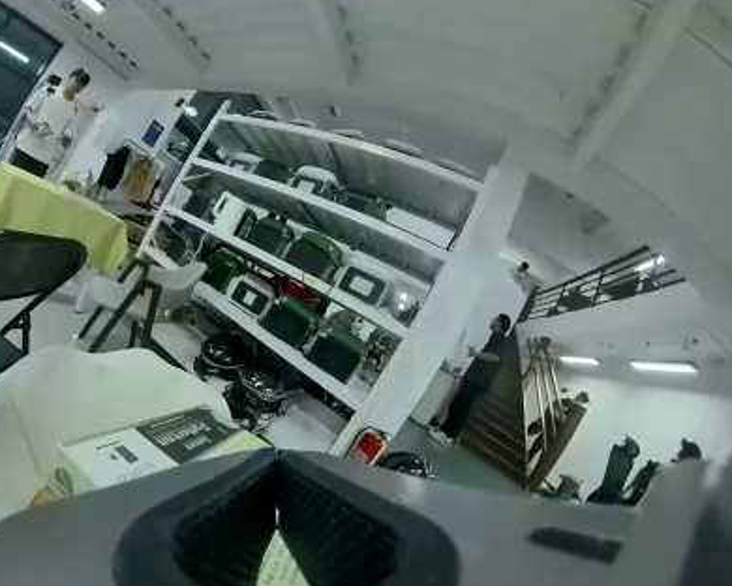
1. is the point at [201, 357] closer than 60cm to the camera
No.
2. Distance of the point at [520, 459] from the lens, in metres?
3.827m.
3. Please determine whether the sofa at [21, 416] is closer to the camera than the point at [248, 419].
Yes.
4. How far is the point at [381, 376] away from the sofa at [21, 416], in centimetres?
137.0cm.
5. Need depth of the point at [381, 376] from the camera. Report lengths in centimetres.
139.0cm.
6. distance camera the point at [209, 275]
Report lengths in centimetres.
179.1cm.
